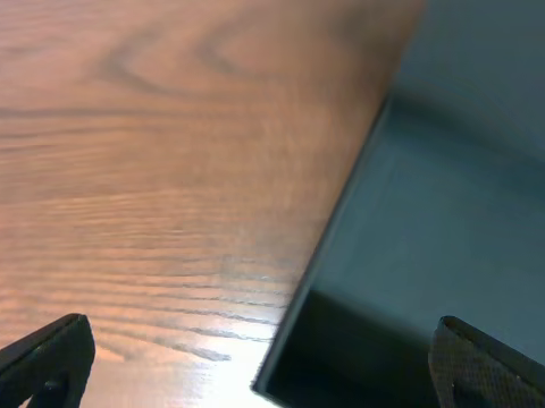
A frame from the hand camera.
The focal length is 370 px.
Comparing point (421, 101) with point (169, 32), the object at greater depth is point (169, 32).
Comparing point (315, 381) with point (50, 213), the object at greater depth is point (50, 213).
In camera coordinates, point (301, 190) has a depth of 0.279 m.
Point (184, 333) is at a depth of 0.295 m.
From where the picture was taken, point (211, 302) is about 0.291 m away.
